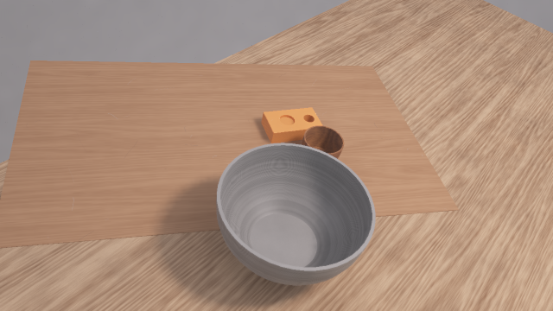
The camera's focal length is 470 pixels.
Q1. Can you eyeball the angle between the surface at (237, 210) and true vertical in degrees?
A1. 42

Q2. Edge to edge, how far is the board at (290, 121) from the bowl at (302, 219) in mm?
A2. 80

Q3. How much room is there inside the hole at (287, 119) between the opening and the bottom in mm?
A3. 4

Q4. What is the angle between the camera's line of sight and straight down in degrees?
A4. 46

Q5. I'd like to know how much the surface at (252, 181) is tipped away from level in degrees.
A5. 60

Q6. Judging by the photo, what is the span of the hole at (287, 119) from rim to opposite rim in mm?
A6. 19

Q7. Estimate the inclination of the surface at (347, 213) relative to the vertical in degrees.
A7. 27

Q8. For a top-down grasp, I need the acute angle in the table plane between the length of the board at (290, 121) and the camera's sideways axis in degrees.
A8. 20

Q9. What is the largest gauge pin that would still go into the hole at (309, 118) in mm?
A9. 14

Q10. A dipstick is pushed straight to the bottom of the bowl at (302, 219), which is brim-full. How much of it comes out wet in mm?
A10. 64

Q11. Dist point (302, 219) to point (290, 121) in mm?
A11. 145

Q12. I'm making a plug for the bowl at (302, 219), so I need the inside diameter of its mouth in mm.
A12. 137

